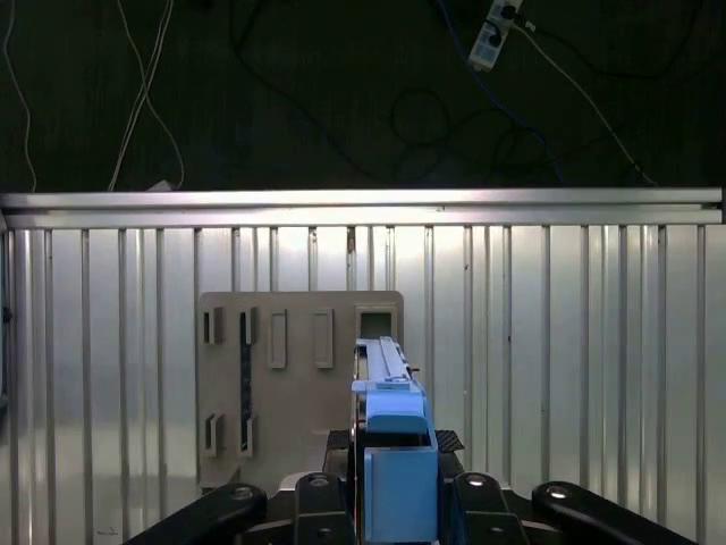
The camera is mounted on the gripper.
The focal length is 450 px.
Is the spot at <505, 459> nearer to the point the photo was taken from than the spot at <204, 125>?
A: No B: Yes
B: Yes

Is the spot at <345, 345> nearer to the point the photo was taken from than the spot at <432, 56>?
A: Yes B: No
A: Yes

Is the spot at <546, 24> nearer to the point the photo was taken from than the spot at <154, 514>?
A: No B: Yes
A: No

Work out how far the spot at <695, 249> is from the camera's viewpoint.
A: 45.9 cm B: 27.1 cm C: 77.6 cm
A: 45.9 cm

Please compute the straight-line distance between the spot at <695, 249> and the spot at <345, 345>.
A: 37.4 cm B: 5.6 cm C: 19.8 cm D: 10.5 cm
A: 37.4 cm

